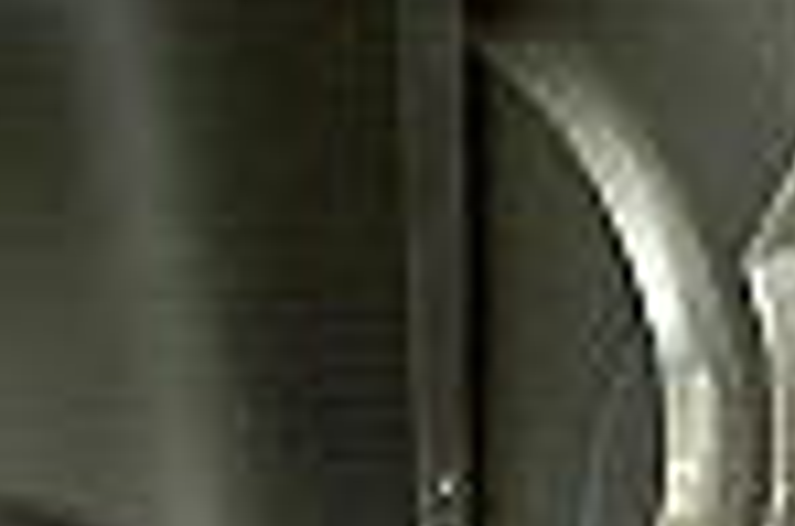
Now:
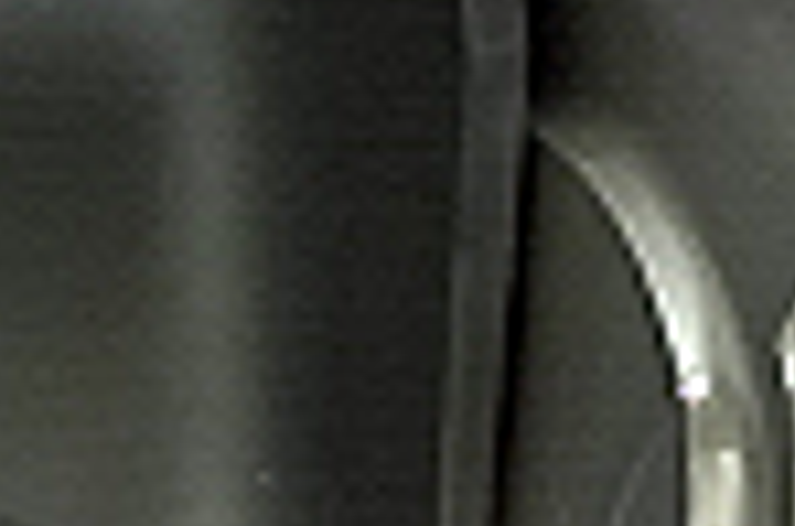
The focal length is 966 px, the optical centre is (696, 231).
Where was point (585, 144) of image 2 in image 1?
[528, 59]
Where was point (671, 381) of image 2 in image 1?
[638, 307]
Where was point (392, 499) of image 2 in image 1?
[366, 434]
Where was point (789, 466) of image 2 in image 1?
[764, 386]
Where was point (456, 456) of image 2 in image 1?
[426, 389]
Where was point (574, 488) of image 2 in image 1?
[549, 414]
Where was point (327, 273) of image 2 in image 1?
[274, 212]
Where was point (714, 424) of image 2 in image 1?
[683, 345]
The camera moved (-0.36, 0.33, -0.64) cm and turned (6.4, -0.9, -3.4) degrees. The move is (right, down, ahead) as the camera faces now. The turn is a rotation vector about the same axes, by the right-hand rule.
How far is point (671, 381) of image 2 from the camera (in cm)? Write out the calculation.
Same point in image 1: (638, 307)
Lens distortion: small
Without the rotation = (638, 307) rotated by (-6.4, 0.9, 3.4) degrees = (645, 414)
Parallax in y = 414 − 381 = 33 px
Pixels from centre = 414 − 231 = 183 px
Depth = (focal length × move down − pixels from centre × move ahead) / parallax = (966 × 0.33 − 183 × (-0.64)) / 33 = (318.78 − (-117.12)) / 33 = 435.9 / 33 = 13.2 cm
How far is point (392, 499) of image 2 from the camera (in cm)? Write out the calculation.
Same point in image 1: (366, 434)
Lens distortion: small
Without the rotation = (366, 434) rotated by (-6.4, 0.9, 3.4) degrees = (359, 528)
Parallax in x = 359 − 392 = -33 px
Pixels from centre = 359 − 696 = -337 px
Depth = (focal length × move right − pixels from centre × move ahead) / parallax = (966 × (-0.36) − (-337) × (-0.64)) / (-33) = (-347.76 − 215.68) / (-33) = -563.44 / (-33) = 17.1 cm
